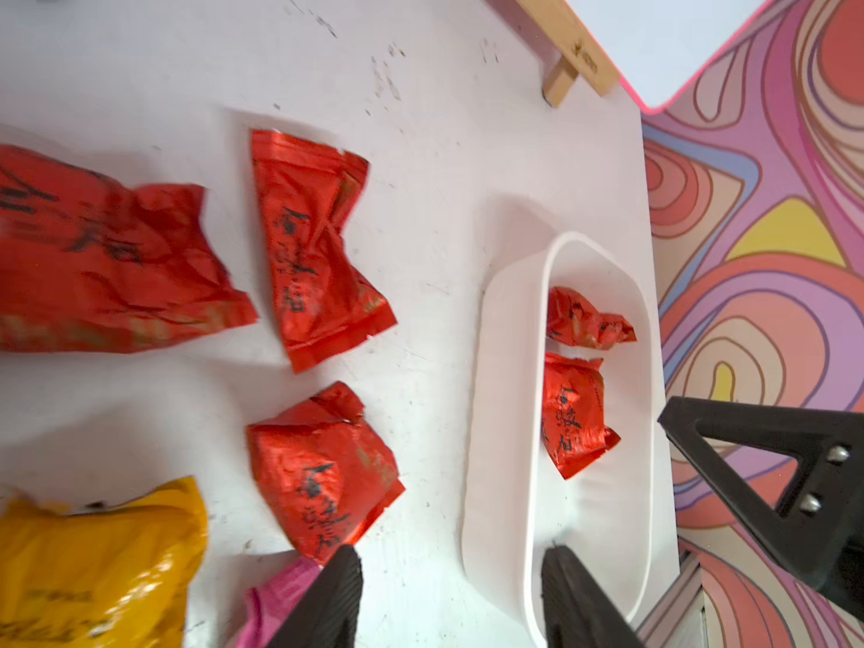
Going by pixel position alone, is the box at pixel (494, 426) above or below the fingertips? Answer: above
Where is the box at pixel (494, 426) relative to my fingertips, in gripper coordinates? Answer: right 2.8 centimetres; down 6.8 centimetres; forward 14.1 centimetres
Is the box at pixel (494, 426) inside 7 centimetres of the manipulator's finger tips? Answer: no
